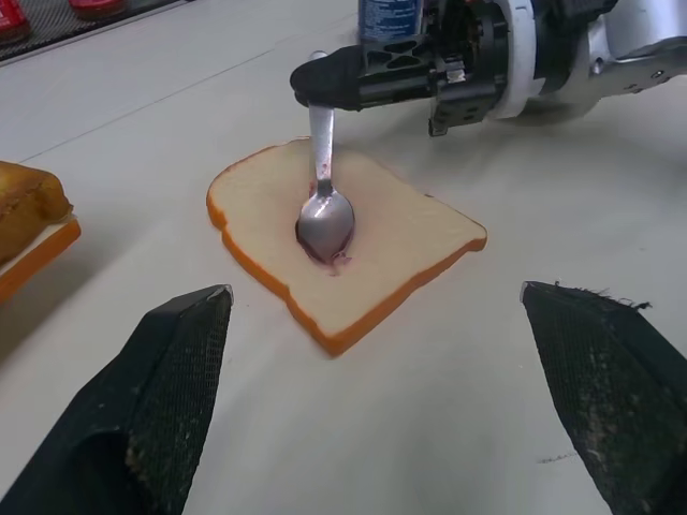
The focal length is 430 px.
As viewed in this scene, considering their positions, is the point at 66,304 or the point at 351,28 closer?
the point at 66,304

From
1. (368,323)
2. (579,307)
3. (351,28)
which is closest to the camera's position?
(579,307)

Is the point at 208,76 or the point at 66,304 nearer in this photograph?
the point at 66,304

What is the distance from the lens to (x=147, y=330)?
0.233ft

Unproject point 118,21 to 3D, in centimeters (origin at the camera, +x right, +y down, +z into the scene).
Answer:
(-22.2, -24.2, 42.3)

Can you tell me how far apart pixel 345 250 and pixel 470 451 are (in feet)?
0.350

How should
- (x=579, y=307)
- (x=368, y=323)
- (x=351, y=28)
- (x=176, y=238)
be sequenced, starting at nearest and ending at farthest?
(x=579, y=307), (x=368, y=323), (x=176, y=238), (x=351, y=28)

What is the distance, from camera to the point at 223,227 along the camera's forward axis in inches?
8.98

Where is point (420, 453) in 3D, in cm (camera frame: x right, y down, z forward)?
(2.9, 7.0, 15.6)

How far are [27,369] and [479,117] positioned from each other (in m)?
0.244

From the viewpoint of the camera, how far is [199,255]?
22.1 cm

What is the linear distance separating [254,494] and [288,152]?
195mm

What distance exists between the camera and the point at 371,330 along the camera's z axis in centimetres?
19.3

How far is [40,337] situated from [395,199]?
0.186 metres

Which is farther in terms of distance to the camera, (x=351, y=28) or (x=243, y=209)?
(x=351, y=28)

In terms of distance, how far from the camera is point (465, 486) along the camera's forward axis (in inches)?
5.82

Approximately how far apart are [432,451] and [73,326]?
0.538 feet

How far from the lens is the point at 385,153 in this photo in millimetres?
281

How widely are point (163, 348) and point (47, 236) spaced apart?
14.7cm

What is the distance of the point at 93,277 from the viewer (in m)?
0.211

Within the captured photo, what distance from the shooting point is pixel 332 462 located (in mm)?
155

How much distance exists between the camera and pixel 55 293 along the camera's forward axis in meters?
0.204

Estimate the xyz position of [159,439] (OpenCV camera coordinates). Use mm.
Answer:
(-27, 26, 63)
